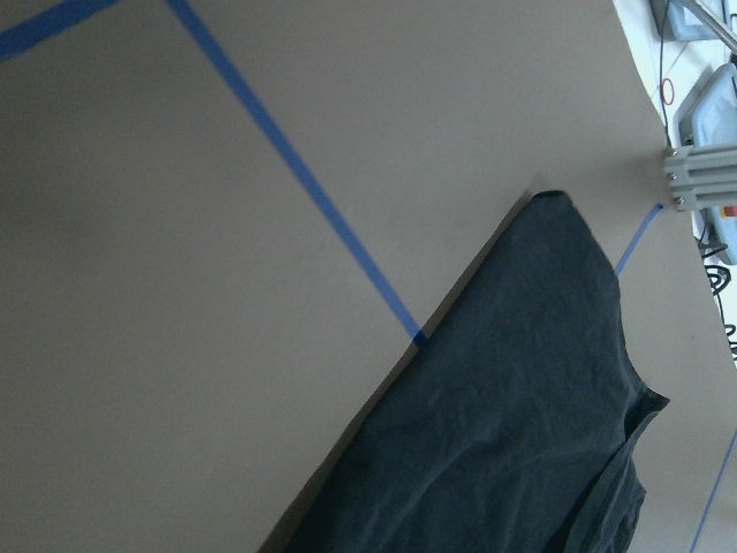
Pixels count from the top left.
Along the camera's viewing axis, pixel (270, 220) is 0.287 meters out.
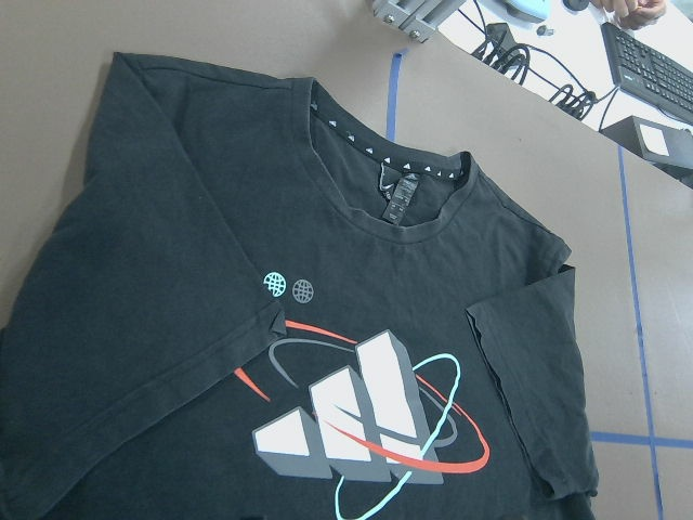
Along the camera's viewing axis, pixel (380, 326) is 0.411 meters out.
